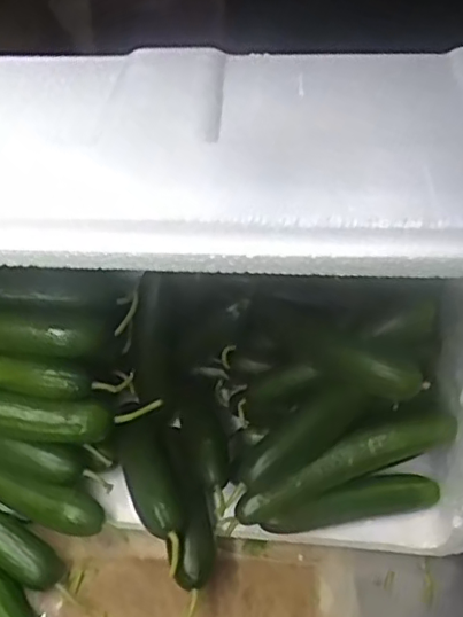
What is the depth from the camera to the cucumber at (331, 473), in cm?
44.2
